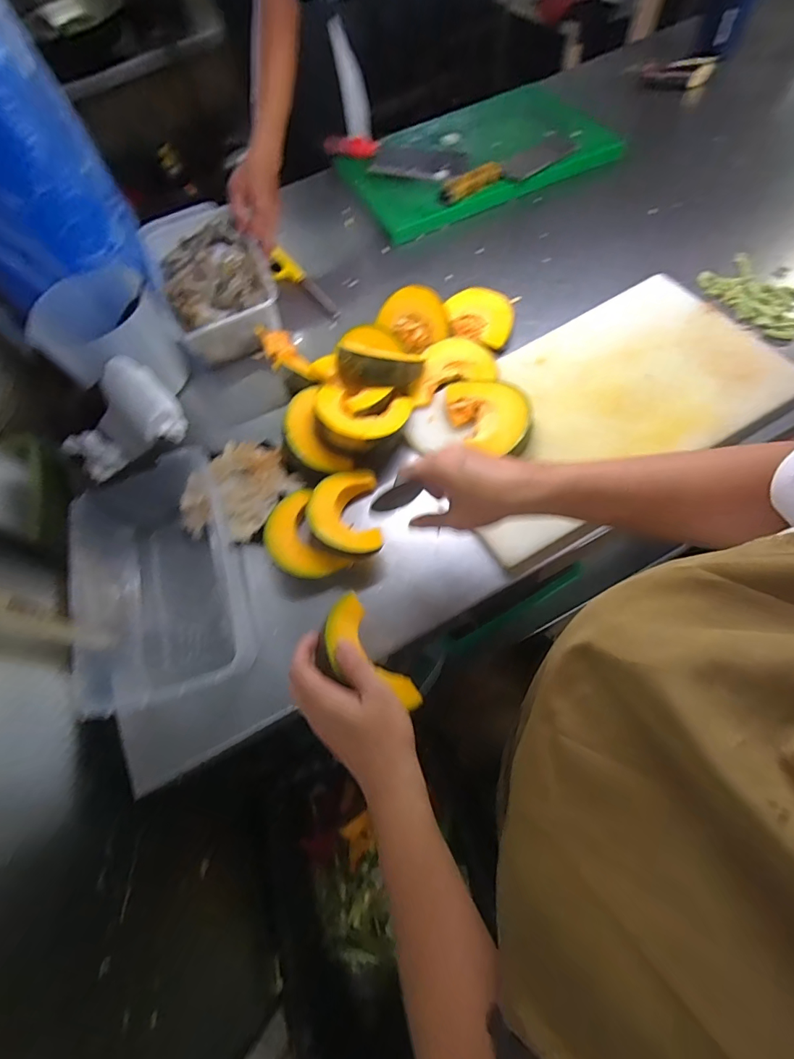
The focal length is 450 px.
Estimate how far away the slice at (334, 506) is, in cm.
51.4
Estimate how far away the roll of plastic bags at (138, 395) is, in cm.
54.9
